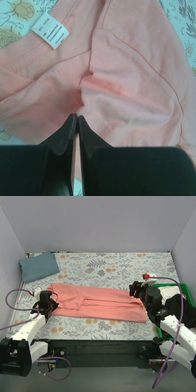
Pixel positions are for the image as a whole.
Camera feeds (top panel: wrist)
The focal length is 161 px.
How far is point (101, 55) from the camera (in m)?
0.19
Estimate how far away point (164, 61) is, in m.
0.21
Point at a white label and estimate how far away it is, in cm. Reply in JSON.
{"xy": [50, 30], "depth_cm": 17.0}
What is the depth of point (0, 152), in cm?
3.3
